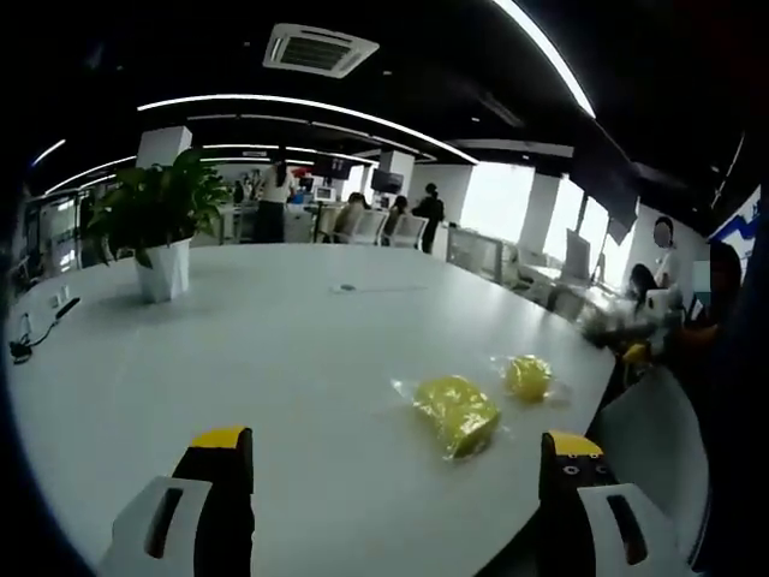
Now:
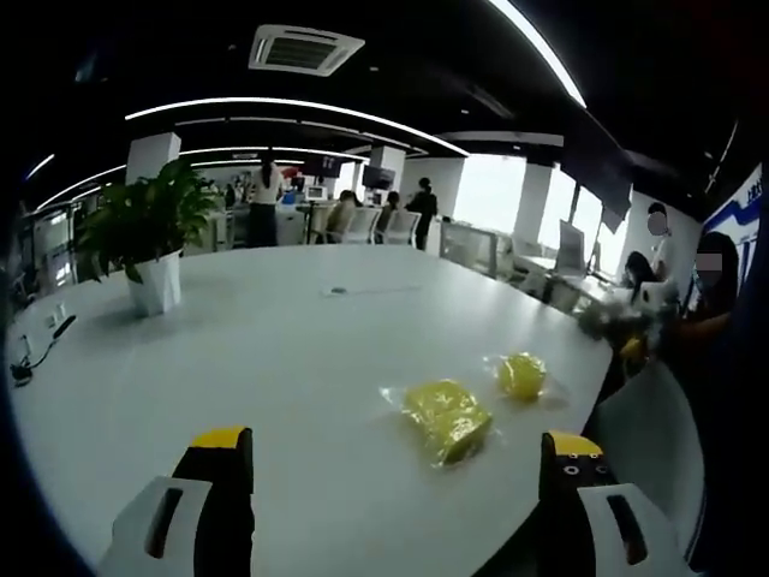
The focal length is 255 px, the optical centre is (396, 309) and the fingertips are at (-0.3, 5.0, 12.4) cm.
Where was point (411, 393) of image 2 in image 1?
[423, 386]
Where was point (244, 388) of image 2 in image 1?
[250, 380]
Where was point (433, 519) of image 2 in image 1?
[441, 513]
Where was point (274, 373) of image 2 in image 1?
[281, 365]
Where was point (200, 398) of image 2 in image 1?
[204, 387]
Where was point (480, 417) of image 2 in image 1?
[489, 412]
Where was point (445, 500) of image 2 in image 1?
[453, 494]
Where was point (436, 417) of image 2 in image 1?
[447, 411]
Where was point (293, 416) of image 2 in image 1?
[300, 409]
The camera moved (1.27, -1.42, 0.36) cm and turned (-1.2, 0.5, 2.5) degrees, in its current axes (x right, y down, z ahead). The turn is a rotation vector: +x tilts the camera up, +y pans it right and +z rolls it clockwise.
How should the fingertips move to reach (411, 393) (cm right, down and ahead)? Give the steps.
In image 1: (423, 386)
Lens distortion: small
Corrected for the turn = (423, 386) rotated by (1.2, -0.5, -2.5) degrees = (424, 379)
Parallax in y = 379 - 393 = -14 px
Pixels from centre = 379 - 309 = 70 px
Depth = (focal length * move down - pixels from centre * move ahead) / parallax = (255 * (-1.42) - 70 * 0.36) / (-14) = (-362.1 - 25.2) / (-14) = -387.3 / (-14) = 27.7 cm
Right of the camera ≈ 1.6 cm
Down from the camera ≈ 9.5 cm
Offset = (right, down, depth) - fingertips = (1.6, 9.5, 27.7) - (-0.3, 5.0, 12.4) = (1.9, 4.5, 15.3) cm
Would closing now pinch that exact spot? no
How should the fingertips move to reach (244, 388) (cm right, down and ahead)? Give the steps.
In image 1: (250, 380)
Lens distortion: too large to triangulate
Depth by eye ≈ 26.8 cm
Right of the camera ≈ -19.2 cm
Down from the camera ≈ 10.0 cm
Offset = (right, down, depth) - fingertips = (-19.2, 10.0, 26.8) - (-0.3, 5.0, 12.4) = (-18.9, 5.0, 14.4) cm
Would closing now pinch that exact spot? no
